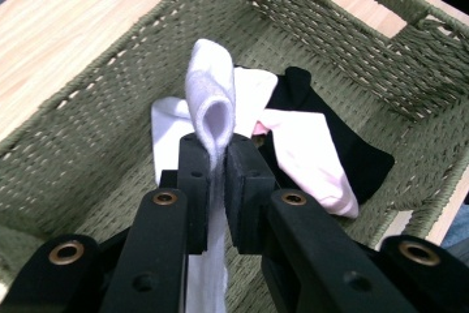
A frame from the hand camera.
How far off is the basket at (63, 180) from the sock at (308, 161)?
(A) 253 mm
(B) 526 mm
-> (A)
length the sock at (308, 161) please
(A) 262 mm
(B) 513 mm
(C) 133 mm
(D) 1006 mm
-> (C)
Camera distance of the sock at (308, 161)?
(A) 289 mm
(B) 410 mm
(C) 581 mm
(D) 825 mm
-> (A)
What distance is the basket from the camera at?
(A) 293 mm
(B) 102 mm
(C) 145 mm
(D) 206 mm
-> (A)
